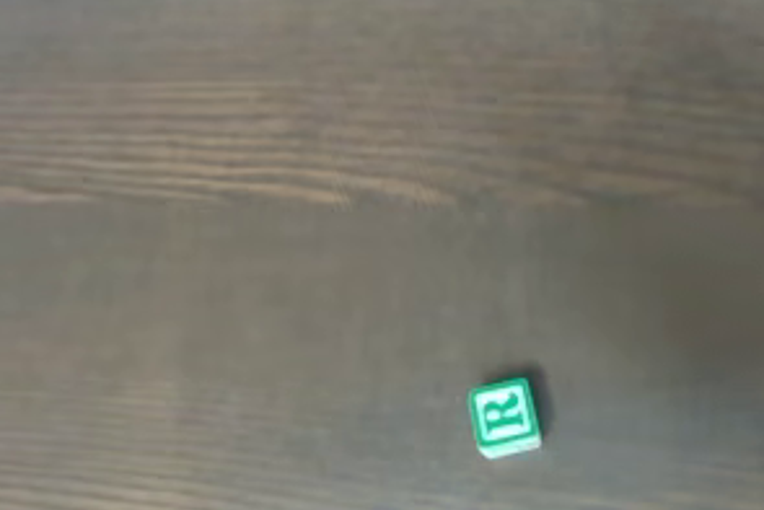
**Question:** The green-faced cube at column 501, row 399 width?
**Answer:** about 3.1 centimetres

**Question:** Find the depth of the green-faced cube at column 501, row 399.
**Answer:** about 40.7 centimetres

